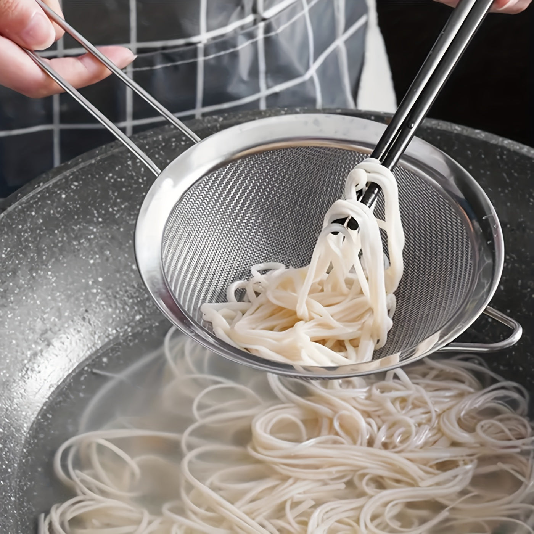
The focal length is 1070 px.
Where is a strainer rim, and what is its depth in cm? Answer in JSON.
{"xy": [276, 137], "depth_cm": 53.0}
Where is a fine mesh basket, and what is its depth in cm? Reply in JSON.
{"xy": [285, 227], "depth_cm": 56.6}
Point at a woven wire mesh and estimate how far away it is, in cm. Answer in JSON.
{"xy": [292, 229], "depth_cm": 56.5}
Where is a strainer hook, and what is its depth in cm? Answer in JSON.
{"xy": [490, 345], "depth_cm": 47.9}
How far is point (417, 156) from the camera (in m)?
0.520
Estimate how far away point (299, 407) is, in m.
0.560
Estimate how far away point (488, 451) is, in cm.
53.7
